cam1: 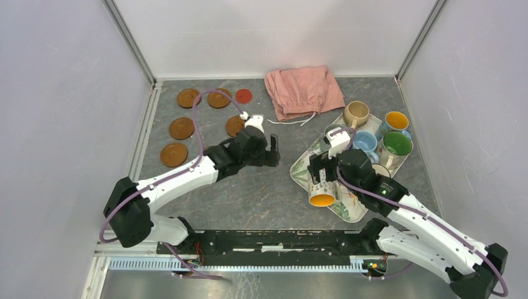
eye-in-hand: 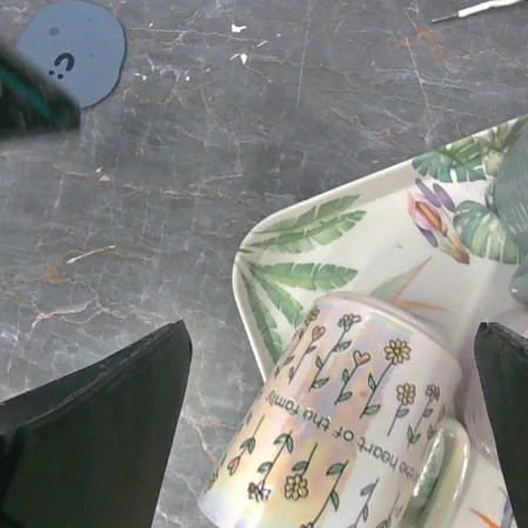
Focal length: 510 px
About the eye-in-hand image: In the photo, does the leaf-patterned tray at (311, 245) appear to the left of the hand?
Yes
